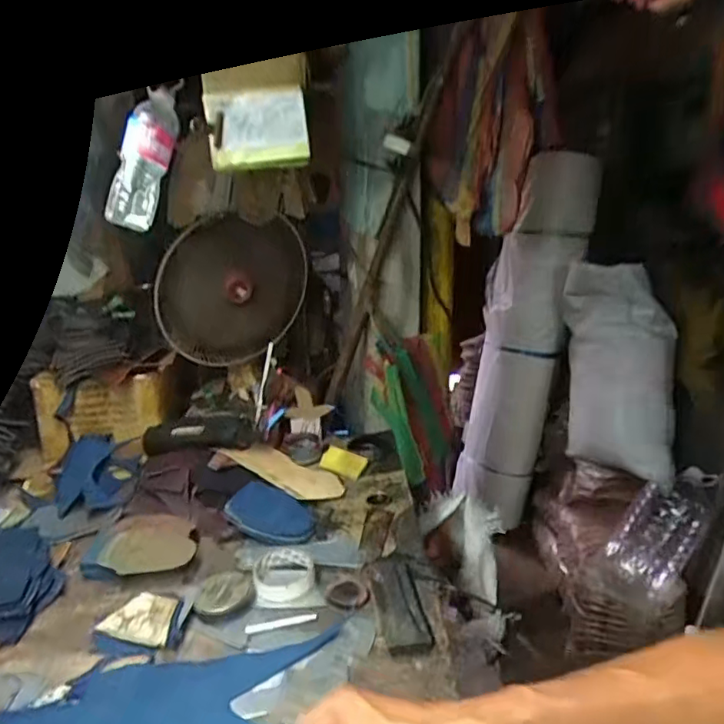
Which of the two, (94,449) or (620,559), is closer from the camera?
(94,449)

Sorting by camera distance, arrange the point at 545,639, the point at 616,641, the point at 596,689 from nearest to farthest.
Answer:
the point at 596,689
the point at 616,641
the point at 545,639

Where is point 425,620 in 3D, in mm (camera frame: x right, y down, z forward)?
(79, 322, 702)

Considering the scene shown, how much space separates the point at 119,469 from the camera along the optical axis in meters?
1.092

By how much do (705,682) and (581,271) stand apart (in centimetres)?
167.1

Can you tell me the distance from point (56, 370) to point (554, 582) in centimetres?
166.8

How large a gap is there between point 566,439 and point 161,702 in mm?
1787

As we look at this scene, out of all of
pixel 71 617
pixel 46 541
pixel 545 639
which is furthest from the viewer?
pixel 545 639

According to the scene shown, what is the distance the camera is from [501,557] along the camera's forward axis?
2.013 meters

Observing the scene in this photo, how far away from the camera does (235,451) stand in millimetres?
1089

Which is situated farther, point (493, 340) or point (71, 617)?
point (493, 340)

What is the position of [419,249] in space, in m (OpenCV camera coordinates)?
(0.124, -0.245, 1.225)

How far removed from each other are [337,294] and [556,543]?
3.890ft

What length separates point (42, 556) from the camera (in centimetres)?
84.4

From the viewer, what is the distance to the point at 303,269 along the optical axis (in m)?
1.378

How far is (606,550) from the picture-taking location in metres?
1.661

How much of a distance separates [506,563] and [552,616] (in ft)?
0.748

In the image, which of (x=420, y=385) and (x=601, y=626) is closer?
(x=420, y=385)

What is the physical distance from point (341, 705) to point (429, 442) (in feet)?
2.973

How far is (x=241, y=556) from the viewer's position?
0.881 m

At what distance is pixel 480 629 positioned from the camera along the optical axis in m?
0.962

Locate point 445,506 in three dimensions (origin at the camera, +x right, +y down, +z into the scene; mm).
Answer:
(176, 306, 1191)

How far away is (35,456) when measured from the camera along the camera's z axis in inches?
43.14
